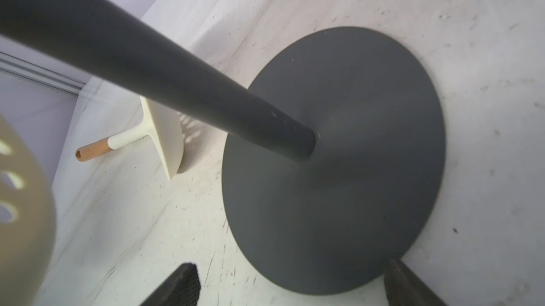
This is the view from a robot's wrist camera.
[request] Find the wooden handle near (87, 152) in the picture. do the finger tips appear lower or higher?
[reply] In the picture, the finger tips appear lower than the wooden handle near (87, 152).
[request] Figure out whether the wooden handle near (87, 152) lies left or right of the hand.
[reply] It's left for the wooden handle near (87, 152).
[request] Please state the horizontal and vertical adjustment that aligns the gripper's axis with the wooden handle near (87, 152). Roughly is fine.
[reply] The gripper should go 12 inches left and 4 inches down.
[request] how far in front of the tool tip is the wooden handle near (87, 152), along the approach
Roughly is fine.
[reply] 10 inches ahead.
